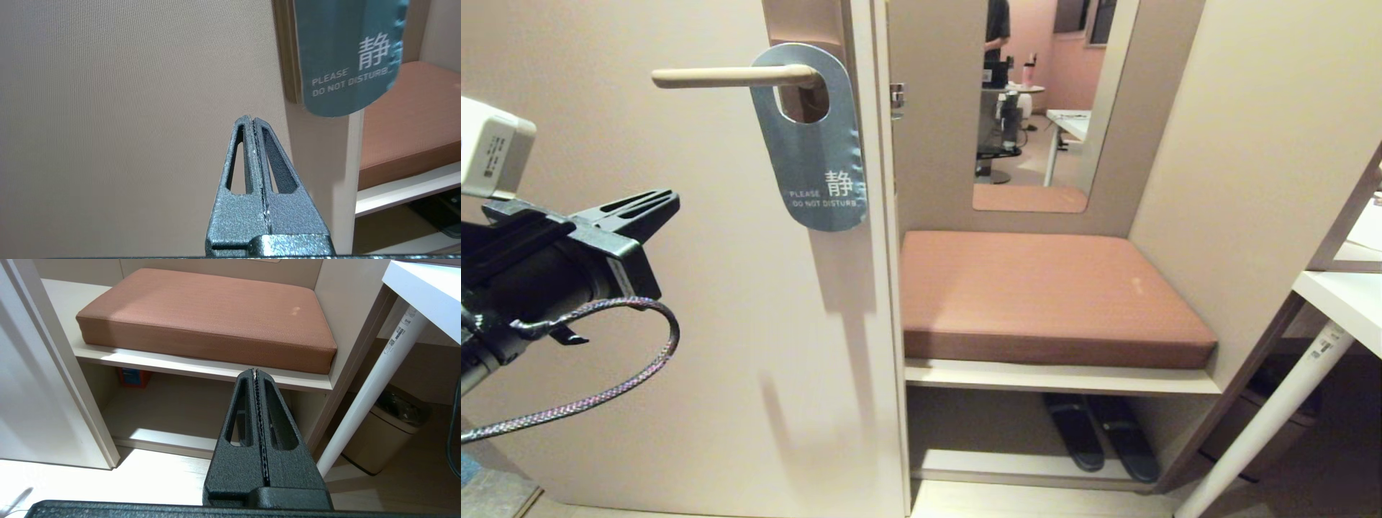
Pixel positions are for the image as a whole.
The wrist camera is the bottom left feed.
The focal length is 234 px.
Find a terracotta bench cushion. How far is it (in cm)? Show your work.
Pixel: (216, 309)
Endpoints: (91, 301), (331, 332)
Size in pixels = √((331 - 91)² + (332 - 301)²) = 242 px
Real size ≈ 66.6 cm
Depth = focal length × real size / size in pixels = 234 × 66.6 / 242 = 64.4 cm
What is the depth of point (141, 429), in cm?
89.0
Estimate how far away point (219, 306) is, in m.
0.690
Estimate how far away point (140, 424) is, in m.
0.905
